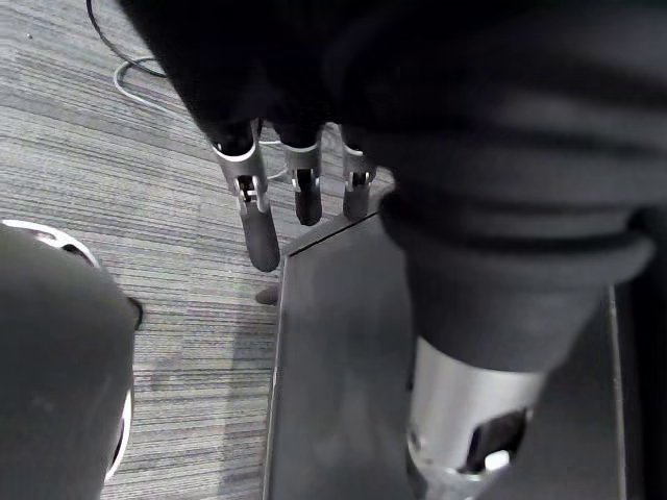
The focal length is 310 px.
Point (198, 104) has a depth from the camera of 3.5 inches.
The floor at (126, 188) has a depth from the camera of 20.9 inches.
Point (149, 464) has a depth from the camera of 19.4 inches.
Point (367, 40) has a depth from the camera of 2.1 inches.
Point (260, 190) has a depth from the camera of 5.5 inches.
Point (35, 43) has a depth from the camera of 19.8 inches.
